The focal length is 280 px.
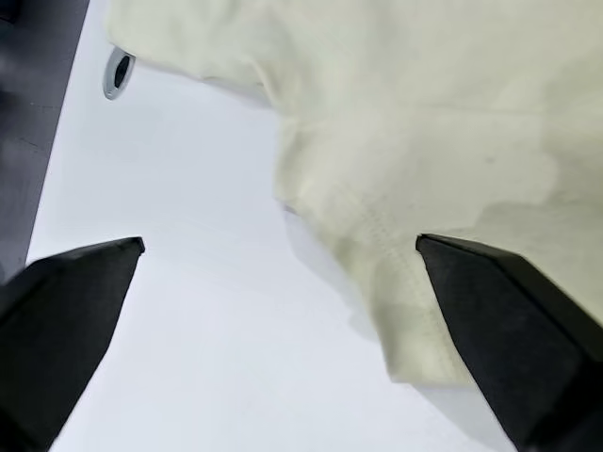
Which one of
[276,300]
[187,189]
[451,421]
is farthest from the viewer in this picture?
[187,189]

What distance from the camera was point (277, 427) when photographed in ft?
0.495

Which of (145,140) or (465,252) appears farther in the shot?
(145,140)

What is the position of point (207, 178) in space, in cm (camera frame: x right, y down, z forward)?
(-6.7, -4.3, 20.4)

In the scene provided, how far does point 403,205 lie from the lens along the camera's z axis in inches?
4.96

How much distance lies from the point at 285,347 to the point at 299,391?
0.022m

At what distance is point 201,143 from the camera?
0.212 m

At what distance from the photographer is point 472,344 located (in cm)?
7.3

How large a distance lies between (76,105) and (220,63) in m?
0.254

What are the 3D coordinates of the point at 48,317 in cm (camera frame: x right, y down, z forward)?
(-5.4, 1.7, 6.0)

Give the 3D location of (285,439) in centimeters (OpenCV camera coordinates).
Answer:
(-0.8, 10.3, 14.7)

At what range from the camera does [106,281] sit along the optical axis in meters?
0.082

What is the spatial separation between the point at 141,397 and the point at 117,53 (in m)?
0.340

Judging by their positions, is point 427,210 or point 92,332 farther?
point 427,210

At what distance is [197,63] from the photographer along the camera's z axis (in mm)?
224

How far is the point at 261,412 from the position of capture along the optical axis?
0.158 meters

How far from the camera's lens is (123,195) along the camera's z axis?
0.274m

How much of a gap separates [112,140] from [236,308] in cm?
24.2

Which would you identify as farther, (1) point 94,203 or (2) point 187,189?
(1) point 94,203

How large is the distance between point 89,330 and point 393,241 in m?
0.112

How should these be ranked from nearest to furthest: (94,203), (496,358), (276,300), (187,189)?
(496,358) < (276,300) < (187,189) < (94,203)

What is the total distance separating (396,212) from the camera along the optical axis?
127mm

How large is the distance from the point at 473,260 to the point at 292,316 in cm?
10.2
